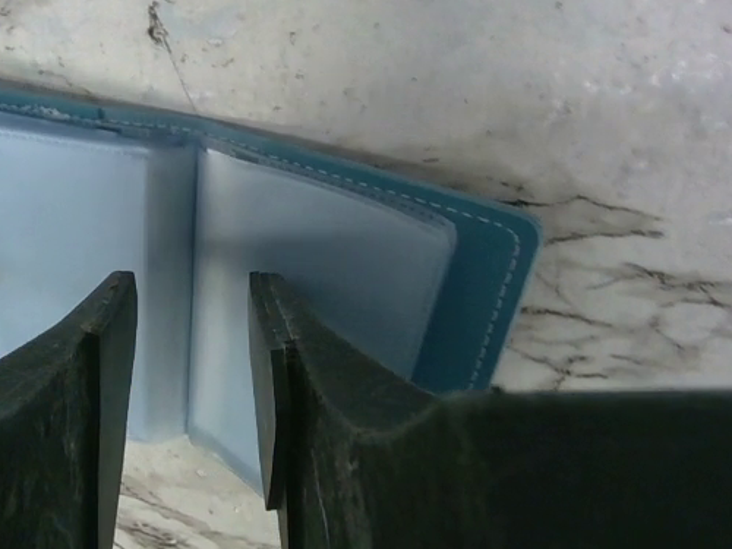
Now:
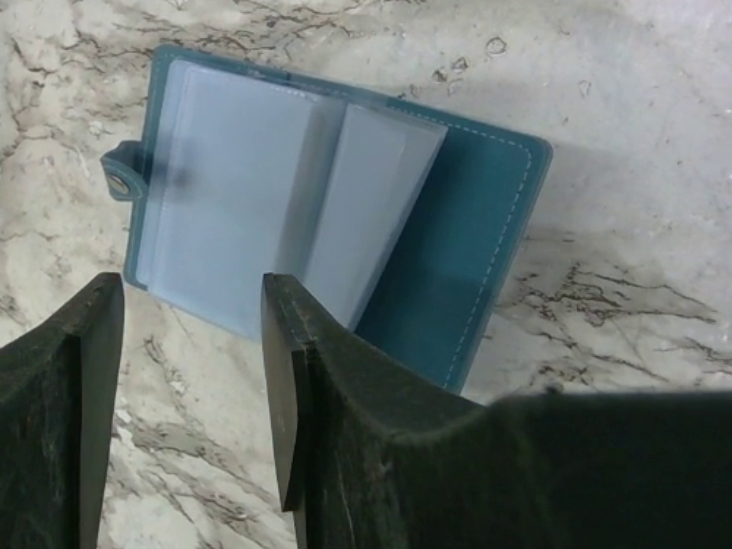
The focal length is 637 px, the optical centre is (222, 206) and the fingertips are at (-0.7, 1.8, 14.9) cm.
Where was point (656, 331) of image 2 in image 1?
[581, 262]
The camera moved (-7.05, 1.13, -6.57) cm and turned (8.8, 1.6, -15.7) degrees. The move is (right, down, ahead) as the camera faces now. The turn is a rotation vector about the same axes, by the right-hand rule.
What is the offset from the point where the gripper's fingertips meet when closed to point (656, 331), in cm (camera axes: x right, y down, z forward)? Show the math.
Match in image 1: (581, 262)
Lens distortion: small
Without the rotation = (581, 262) rotated by (-8.8, -1.6, 15.7) degrees = (528, 456)
Disparity in x = 528 - 656 = -128 px
Pixels from centre = 528 - 222 = 306 px
Depth = (focal length · move right - pixels from centre · move ahead) / disparity = (637 · (-7.05) - 306 · (-6.57)) / (-128) = (-4490.85 - (-2010.42)) / (-128) = -2480.43 / (-128) = 19.4 cm
Right of the camera ≈ 13.4 cm
Down from the camera ≈ 3.9 cm
From the fingertips = (right, down, depth) - fingertips = (13.4, 3.9, 19.4) - (-0.7, 1.8, 14.9) = (14.1, 2.1, 4.5) cm
Is that point where the fingertips would close? no
